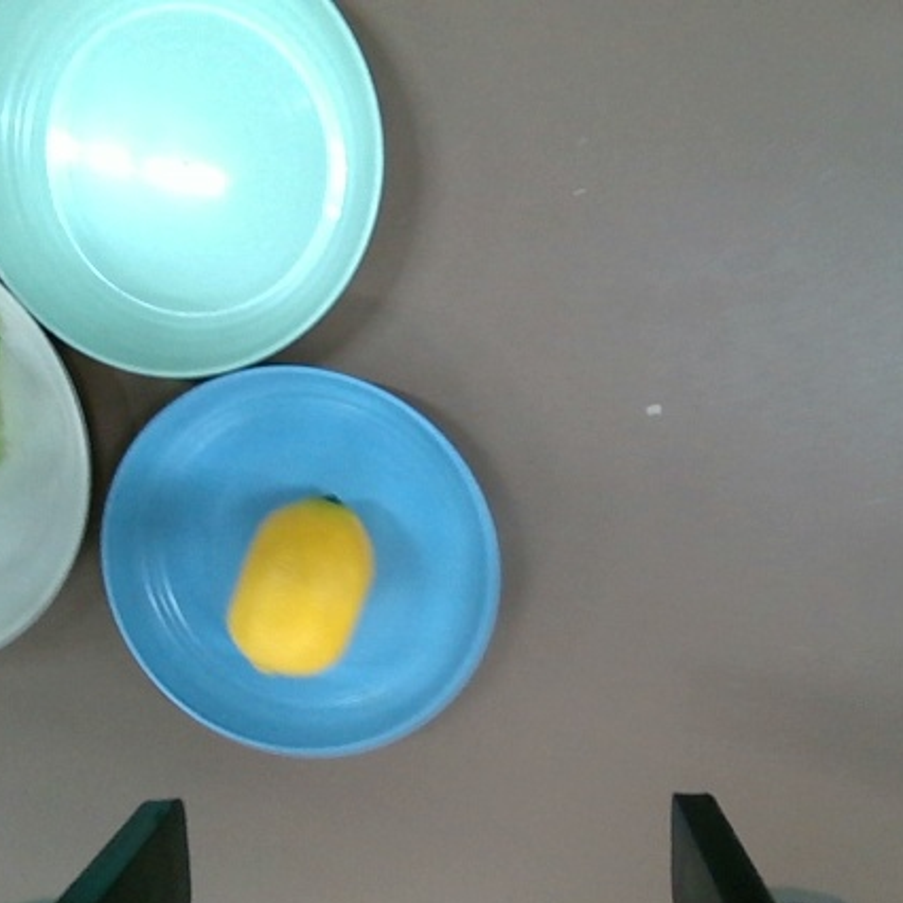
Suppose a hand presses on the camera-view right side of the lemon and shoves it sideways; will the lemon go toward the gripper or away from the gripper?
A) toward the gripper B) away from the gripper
B)
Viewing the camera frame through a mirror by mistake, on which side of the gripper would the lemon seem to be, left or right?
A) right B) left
A)
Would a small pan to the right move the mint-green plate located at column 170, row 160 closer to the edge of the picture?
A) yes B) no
A)
